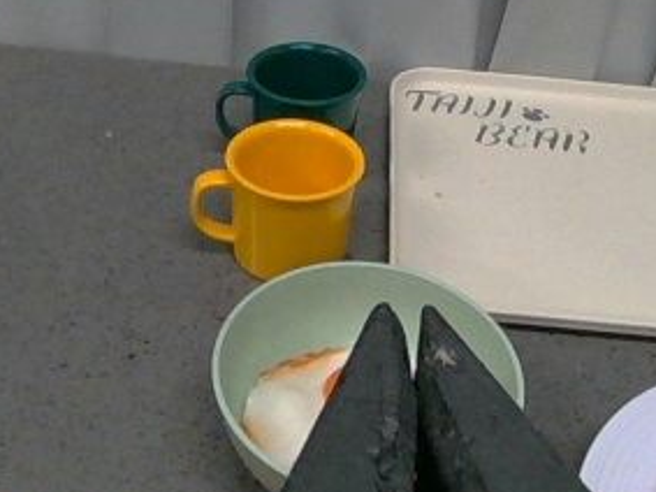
Say the depth of the spot at pixel 200,272.
(A) 0.531 metres (B) 0.248 metres (C) 1.138 metres (D) 2.439 metres
Answer: (A)
please estimate depth for the spot at pixel 552,105
(A) 0.706 metres (B) 1.123 metres
Answer: (A)
How far into the scene is the spot at pixel 184,344, counting from the camera?
(A) 0.485 metres (B) 0.918 metres (C) 0.256 metres (D) 0.135 metres
Answer: (A)
Estimate how far the spot at pixel 469,358 lies from the spot at pixel 184,344 in the physical scene.
(A) 0.203 metres (B) 1.648 metres (C) 0.407 metres (D) 0.820 metres
Answer: (C)
In three-dimensional space, how far apart are the spot at pixel 200,272 and the spot at pixel 552,105?
(A) 0.324 metres (B) 0.574 metres (C) 0.183 metres (D) 0.104 metres
Answer: (A)
For the log: distance between the spot at pixel 353,474 and the spot at pixel 265,449?
(A) 0.167 metres (B) 0.331 metres
Answer: (B)
I'm trying to tell which is farther from the camera, the spot at pixel 265,449 or the spot at pixel 580,172.
(A) the spot at pixel 265,449 (B) the spot at pixel 580,172
Answer: (B)
How much distance separates the camera from the spot at pixel 469,358?
(A) 0.428 metres (B) 0.195 metres (C) 0.089 metres (D) 0.041 metres
Answer: (C)
